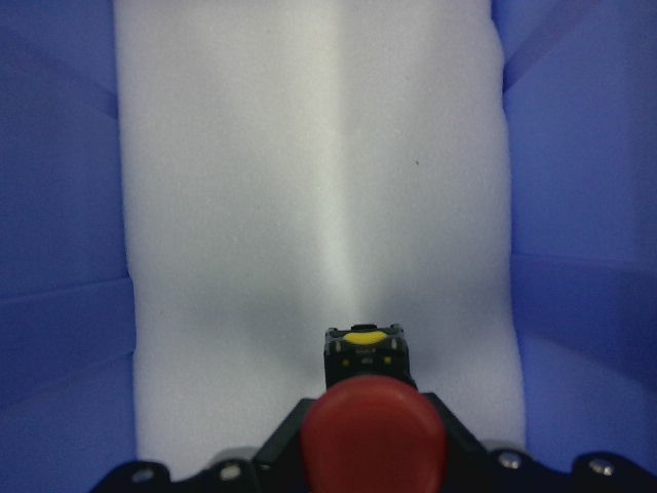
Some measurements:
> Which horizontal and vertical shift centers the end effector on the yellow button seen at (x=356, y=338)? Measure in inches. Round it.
0 inches to the left and 1 inch up
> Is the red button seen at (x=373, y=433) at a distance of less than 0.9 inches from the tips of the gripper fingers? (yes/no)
no
